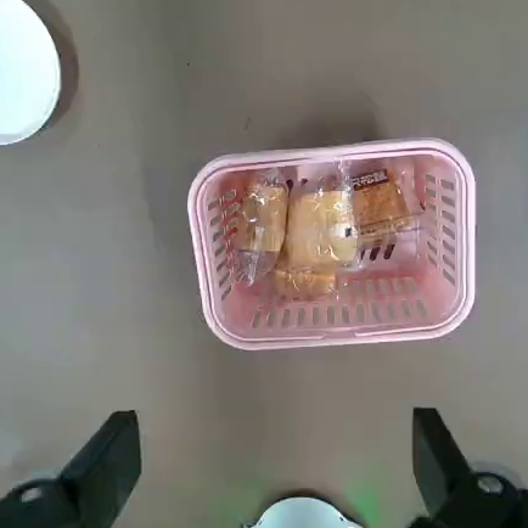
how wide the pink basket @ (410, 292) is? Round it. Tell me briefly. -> 27 cm, roughly.
